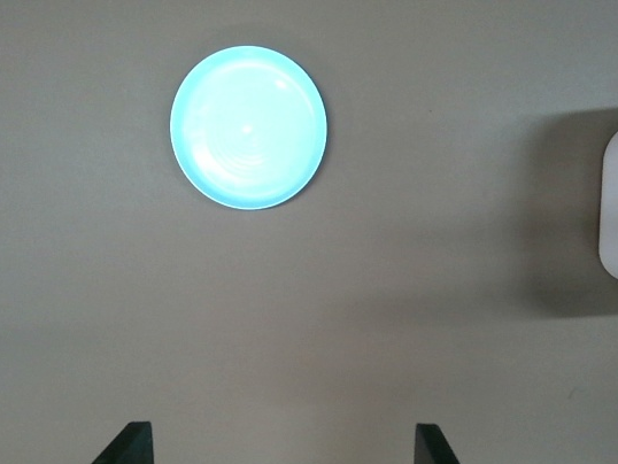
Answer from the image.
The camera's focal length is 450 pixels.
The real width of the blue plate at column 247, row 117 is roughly 186mm.
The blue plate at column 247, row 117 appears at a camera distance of 534mm.
